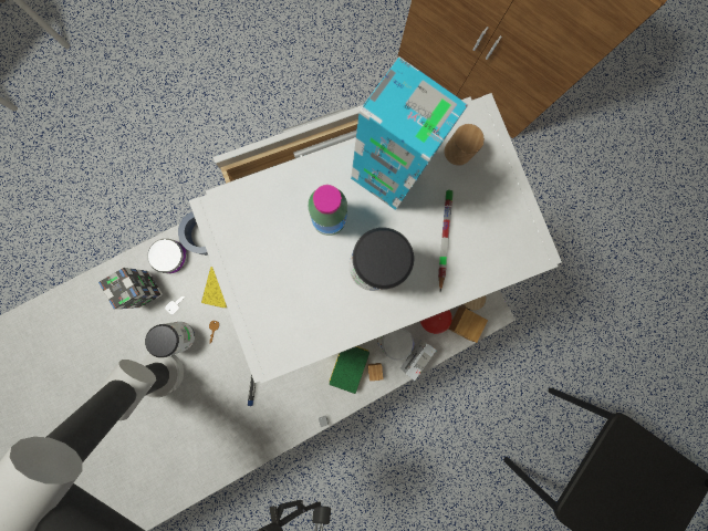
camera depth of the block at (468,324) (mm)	973
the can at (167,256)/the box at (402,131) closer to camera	box
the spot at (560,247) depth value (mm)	1946
